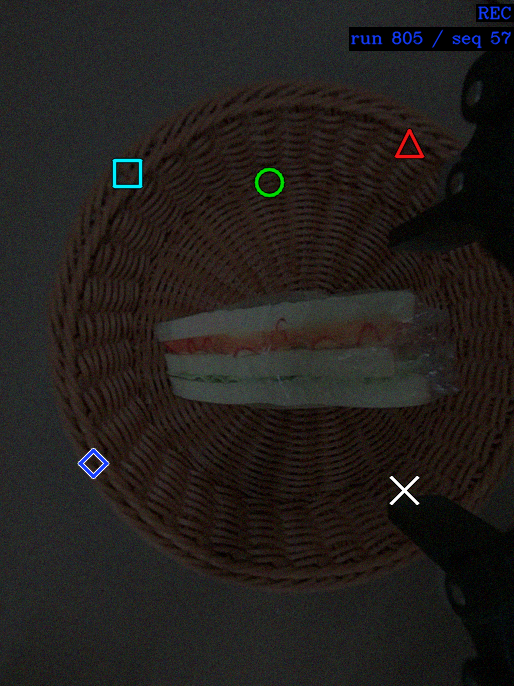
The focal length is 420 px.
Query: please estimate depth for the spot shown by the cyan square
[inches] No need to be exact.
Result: 9 inches
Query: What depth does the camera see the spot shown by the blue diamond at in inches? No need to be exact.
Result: 9 inches
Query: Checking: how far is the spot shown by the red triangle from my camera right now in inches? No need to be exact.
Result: 10 inches
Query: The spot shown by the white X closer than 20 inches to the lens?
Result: yes
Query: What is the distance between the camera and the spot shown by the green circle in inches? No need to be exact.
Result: 11 inches
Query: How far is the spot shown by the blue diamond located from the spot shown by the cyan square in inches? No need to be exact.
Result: 6 inches
